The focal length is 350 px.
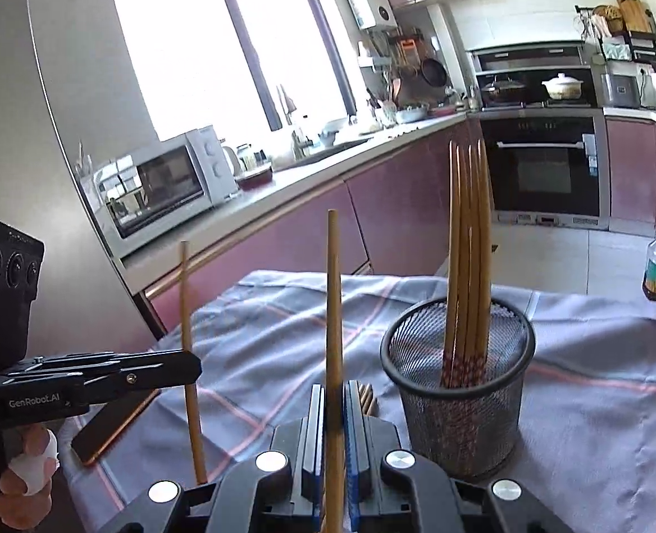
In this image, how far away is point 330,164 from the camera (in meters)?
1.078

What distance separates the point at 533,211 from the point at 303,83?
1.696 meters

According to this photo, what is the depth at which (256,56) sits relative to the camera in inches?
63.94

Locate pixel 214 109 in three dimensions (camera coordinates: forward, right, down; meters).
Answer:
(1.481, -0.540, -0.771)

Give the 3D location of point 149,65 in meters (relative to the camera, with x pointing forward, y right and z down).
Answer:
(1.184, -0.771, -0.910)

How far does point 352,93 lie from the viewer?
2.189 meters

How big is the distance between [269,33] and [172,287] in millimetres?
1747

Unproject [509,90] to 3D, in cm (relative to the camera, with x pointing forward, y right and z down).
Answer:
(181.4, 115.5, -118.5)

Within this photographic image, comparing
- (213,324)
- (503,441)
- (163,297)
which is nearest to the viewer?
(503,441)

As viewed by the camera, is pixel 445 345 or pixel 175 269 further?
pixel 175 269

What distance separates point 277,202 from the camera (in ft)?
3.012

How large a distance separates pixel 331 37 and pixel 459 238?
2.412m

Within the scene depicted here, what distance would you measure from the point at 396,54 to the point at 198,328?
101.97 inches

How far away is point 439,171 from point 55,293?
171.8cm

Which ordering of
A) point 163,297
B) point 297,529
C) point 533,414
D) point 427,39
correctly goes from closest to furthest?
point 297,529 < point 533,414 < point 163,297 < point 427,39

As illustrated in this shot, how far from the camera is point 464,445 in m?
0.168

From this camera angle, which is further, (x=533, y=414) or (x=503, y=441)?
(x=533, y=414)

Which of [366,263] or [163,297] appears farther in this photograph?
[366,263]

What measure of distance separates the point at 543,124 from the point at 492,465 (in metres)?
2.168

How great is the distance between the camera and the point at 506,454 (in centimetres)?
18.2

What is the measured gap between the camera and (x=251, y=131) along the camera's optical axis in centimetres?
166.0

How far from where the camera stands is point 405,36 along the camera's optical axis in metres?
2.244

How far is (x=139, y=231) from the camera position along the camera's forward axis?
83.1 cm
